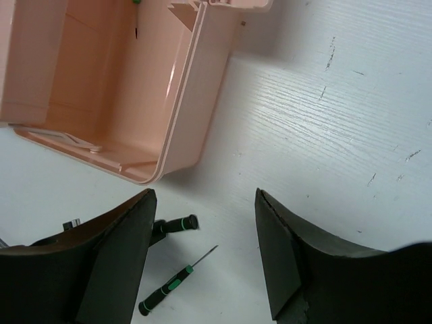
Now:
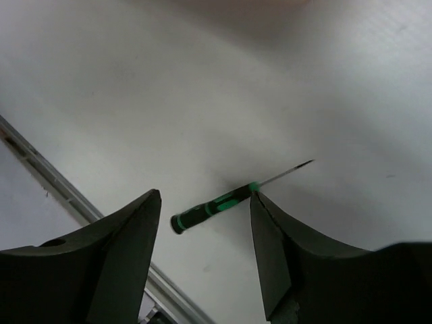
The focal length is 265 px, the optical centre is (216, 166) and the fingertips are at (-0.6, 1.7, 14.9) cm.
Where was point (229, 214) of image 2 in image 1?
[177, 291]
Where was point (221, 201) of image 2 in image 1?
[170, 282]
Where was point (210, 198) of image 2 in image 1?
[162, 283]
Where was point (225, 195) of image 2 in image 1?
[172, 278]
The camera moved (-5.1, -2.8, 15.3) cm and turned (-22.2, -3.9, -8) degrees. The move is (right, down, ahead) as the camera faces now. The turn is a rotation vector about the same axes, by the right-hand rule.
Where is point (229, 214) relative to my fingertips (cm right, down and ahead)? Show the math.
Match in image 1: (177, 291)
Lens distortion: small
With the camera's turn undone = (177, 291) rotated by (22.2, 3.9, 8) degrees = (190, 175)
Parallax in x = 190 - 229 = -39 px
Pixels from centre = 190 - 216 = -26 px
Depth = (focal length * move right - pixels from centre * move ahead) / parallax = (265 * (-5.1) - (-26) * 15.3) / (-39) = (-1351.5 - (-397.8)) / (-39) = -953.7 / (-39) = 24.5 cm
Right of the camera = (x - centre x) * depth / focal length = (229 - 216) * 24.5 / 265 = 1.2 cm
Down from the camera = (y - centre y) * depth / focal length = (214 - 166) * 24.5 / 265 = 4.4 cm
Offset = (right, down, depth) - fingertips = (1.2, 4.4, 24.5) - (-0.6, 1.7, 14.9) = (1.8, 2.7, 9.6) cm
Between the fingers? no
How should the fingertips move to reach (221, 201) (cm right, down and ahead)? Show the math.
Match in image 1: (170, 282)
Lens distortion: small
With the camera's turn undone = (170, 282) rotated by (22.2, 3.9, 8) degrees = (184, 167)
Parallax in x = 184 - 221 = -37 px
Pixels from centre = 184 - 216 = -32 px
Depth = (focal length * move right - pixels from centre * move ahead) / parallax = (265 * (-5.1) - (-32) * 15.3) / (-37) = (-1351.5 - (-489.6)) / (-37) = -861.9 / (-37) = 23.3 cm
Right of the camera = (x - centre x) * depth / focal length = (221 - 216) * 23.3 / 265 = 0.4 cm
Down from the camera = (y - centre y) * depth / focal length = (201 - 166) * 23.3 / 265 = 3.1 cm
Offset = (right, down, depth) - fingertips = (0.4, 3.1, 23.3) - (-0.6, 1.7, 14.9) = (1.0, 1.4, 8.4) cm
Between the fingers? no
